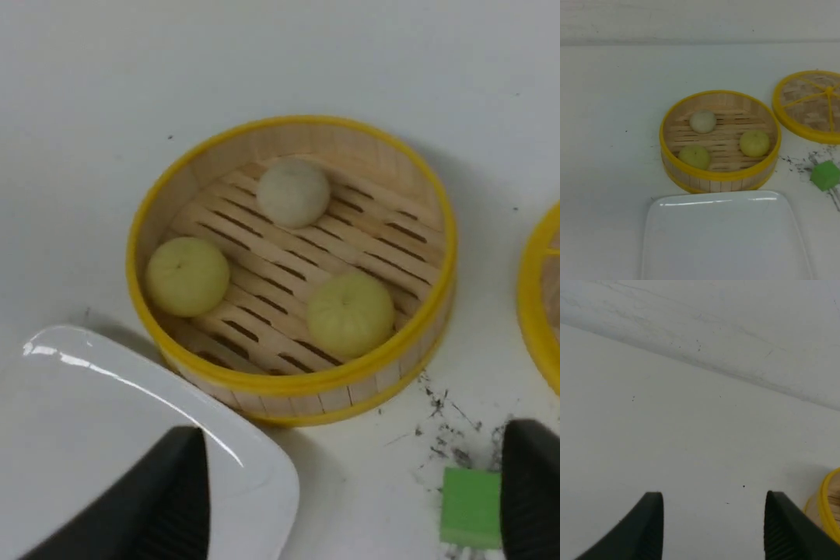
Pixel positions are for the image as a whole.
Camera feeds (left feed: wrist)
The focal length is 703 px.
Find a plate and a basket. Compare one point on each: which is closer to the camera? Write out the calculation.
Plate: pixel (71, 436), depth ≈ 47.3 cm
Basket: pixel (296, 382), depth ≈ 40.8 cm
Compare the depths: 40.8 < 47.3
Closer: basket
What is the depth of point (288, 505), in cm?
41.8
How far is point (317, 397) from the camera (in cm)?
42.6
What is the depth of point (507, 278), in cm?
50.2
